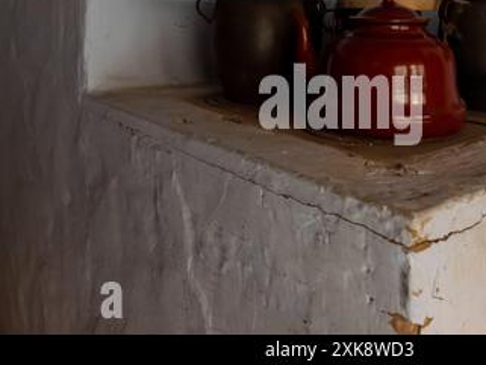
<question>Where along the depth axis is the dark clay pot at pixel (258, 40), counting from the camera?
A: 5.52 m
B: 1.34 m
C: 2.72 m
D: 0.66 m</question>
<answer>B</answer>
<question>how far apart the kettle lid at pixel (389, 14) and the red enamel kettle at pixel (391, 62)
A: 0.06 m
B: 0.04 m</question>
<answer>A</answer>
<question>distance camera the red enamel kettle
A: 1.13 m
B: 1.88 m
C: 3.11 m
D: 5.16 m</question>
<answer>A</answer>
<question>I'd like the distance from the camera to the kettle lid at pixel (389, 14).
A: 2.15 m
B: 0.62 m
C: 4.01 m
D: 1.16 m</question>
<answer>D</answer>
<question>I need the depth offset of point (18, 217) relative to point (385, 47), please.
A: 0.55 m
B: 0.92 m</question>
<answer>A</answer>
<question>Check whether the distance from the camera to the kettle spout is below 2 m.
A: Yes
B: No</question>
<answer>A</answer>
<question>What is the distance between the camera and point (221, 256)?
A: 1.13 m
B: 1.62 m</question>
<answer>A</answer>
<question>How distant is the dark clay pot at pixel (258, 40) from the kettle spout at pixel (305, 44)?
A: 0.08 m
B: 0.16 m</question>
<answer>A</answer>
